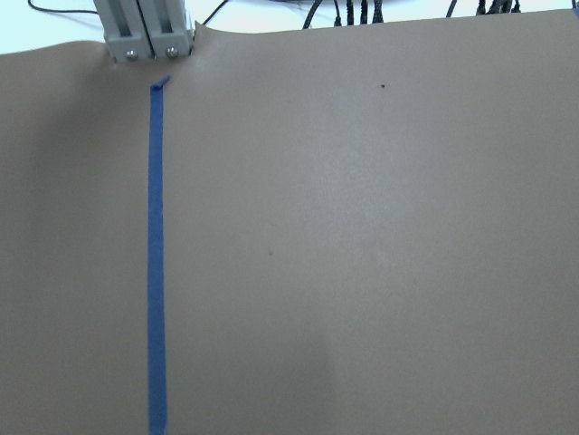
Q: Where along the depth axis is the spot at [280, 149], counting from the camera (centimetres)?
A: 31.7 cm
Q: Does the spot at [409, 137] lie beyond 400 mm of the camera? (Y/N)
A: N
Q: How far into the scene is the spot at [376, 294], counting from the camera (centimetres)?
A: 26.4 cm
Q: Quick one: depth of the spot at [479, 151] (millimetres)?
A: 321 mm
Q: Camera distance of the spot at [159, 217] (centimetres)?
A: 28.7 cm
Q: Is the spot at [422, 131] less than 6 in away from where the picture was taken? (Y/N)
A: N
